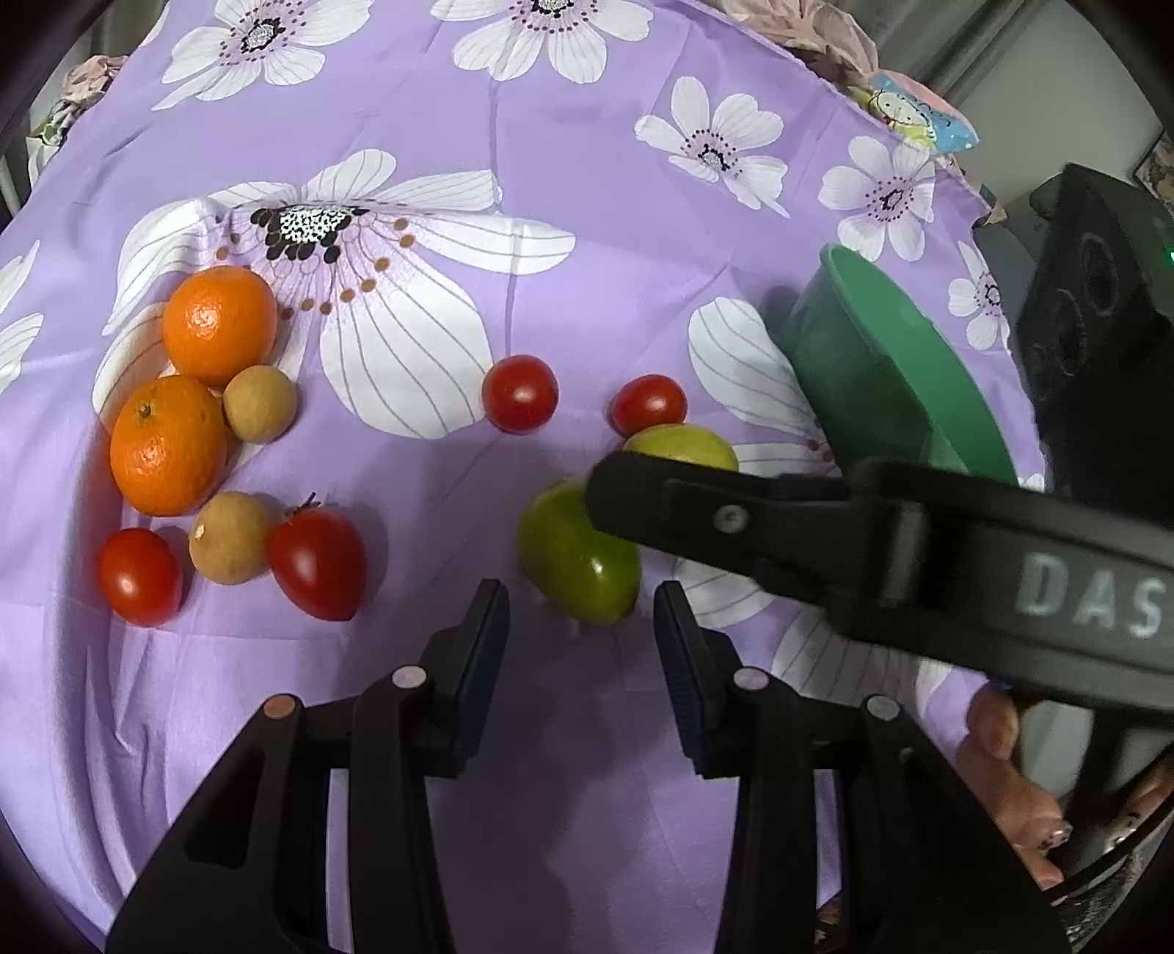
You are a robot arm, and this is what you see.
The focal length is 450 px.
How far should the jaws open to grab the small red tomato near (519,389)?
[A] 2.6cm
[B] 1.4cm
[A] 2.6cm
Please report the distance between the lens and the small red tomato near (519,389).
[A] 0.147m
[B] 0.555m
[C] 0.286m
[A] 0.147m
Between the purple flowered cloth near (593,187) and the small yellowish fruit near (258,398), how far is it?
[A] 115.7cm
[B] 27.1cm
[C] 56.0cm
[B] 27.1cm
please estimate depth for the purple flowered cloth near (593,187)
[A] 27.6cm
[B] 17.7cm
[A] 27.6cm
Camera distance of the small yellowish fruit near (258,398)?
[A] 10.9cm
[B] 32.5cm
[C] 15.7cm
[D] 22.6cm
[A] 10.9cm
